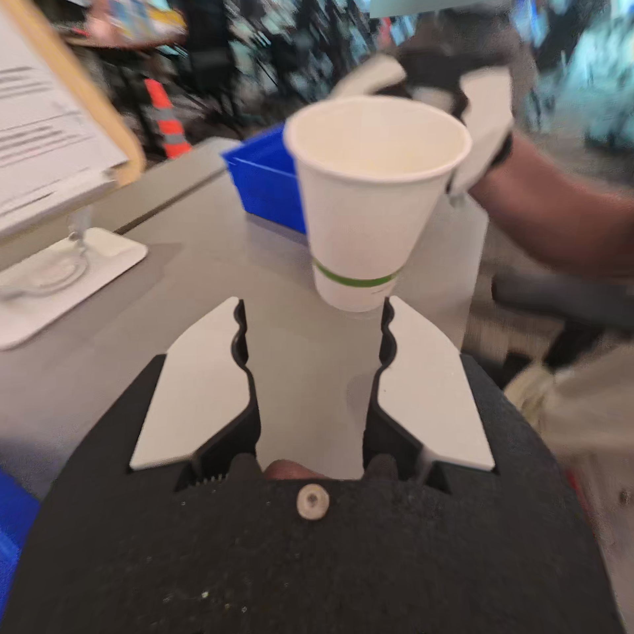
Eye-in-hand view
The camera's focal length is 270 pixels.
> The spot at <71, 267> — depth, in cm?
It's 40.1 cm away.
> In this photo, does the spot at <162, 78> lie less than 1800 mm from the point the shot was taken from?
no
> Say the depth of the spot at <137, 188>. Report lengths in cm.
The depth is 59.2 cm.
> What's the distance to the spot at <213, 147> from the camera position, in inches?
29.2 in, roughly.
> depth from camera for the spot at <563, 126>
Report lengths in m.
Looks like 2.957 m.
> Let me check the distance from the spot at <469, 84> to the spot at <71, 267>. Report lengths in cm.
Roughly 52.6 cm.
